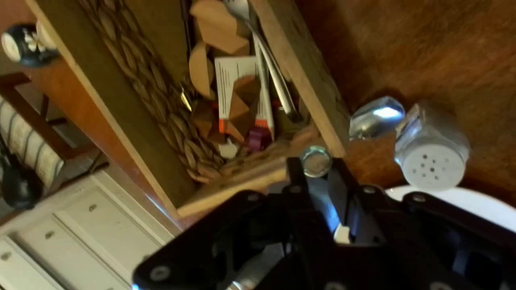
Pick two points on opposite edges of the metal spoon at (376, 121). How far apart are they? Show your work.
Actual span ≈ 3.5 cm
Opposite edges: (367, 103), (382, 134)
Apparent span = √((382 - 367)² + (134 - 103)²) = 34 px
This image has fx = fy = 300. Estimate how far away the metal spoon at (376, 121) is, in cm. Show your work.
Distance = focal length · actual span / apparent span = 300 · 3.5 / 34 = 30.9 cm
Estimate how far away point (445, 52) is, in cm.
27.0
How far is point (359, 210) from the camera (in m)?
0.12
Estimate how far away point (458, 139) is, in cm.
22.2
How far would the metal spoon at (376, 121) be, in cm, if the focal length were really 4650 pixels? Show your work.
Distance = focal length · actual span / apparent span = 4650 · 3.5 / 34 = 478.7 cm
